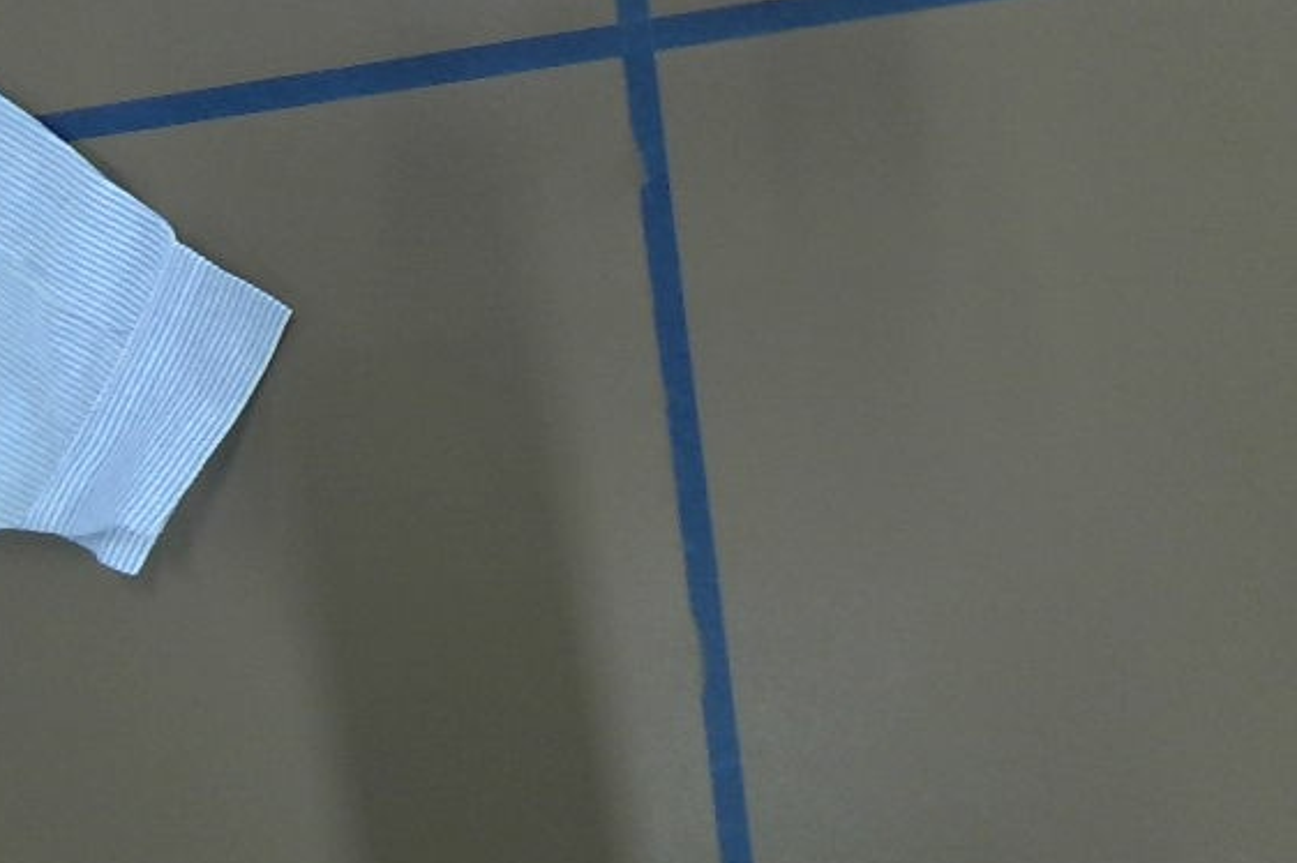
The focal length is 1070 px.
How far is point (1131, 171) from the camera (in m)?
0.317
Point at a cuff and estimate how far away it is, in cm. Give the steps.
Position in the image: (201, 344)
Edges: (90, 548), (234, 277)
Apparent size = sqrt((234 - 90)**2 + (548 - 277)**2) = 307 px
Real size ~ 10.1 cm
Distance = focal length * real size / apparent size = 1070 * 10.1 / 307 = 35.2 cm
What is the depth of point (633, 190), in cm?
33.1
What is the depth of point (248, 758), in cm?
35.4
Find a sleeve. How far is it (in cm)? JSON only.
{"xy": [38, 363], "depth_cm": 35.3}
